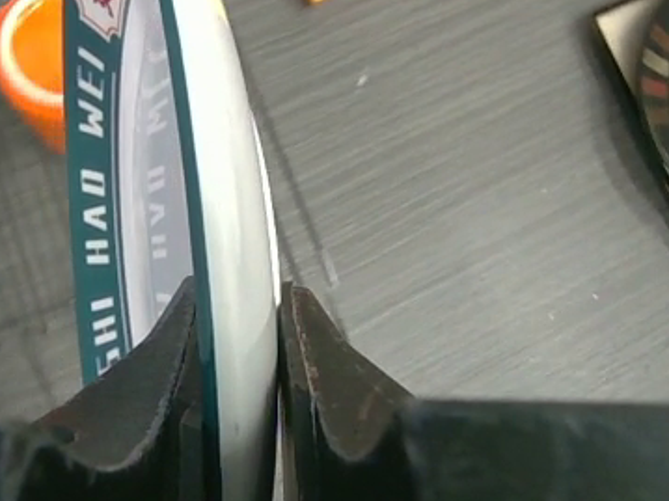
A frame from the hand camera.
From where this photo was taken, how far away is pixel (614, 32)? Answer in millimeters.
520
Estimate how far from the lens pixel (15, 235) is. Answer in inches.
17.7
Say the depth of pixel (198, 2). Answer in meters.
0.107
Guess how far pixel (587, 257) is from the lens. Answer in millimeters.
514
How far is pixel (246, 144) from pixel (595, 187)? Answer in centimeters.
45.4
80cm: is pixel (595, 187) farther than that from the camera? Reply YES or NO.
NO
